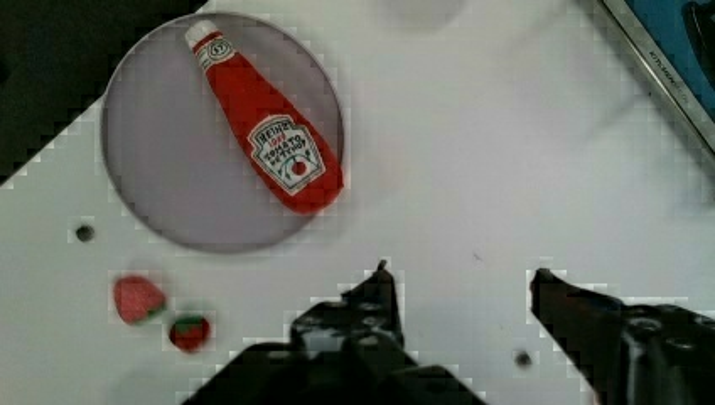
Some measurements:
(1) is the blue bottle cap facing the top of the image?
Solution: The cap is white, not blue, and it does point toward the top of the image.
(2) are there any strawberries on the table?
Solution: Yes, two small strawberries are on the white surface.
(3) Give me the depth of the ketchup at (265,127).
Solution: 0.487 meters
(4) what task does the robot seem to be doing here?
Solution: It looks like a tabletop pick-and-place task with toy food items and a plate, though the gripper isn't holding anything visible right now.
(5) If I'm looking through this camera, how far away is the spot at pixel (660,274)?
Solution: 0.536 meters
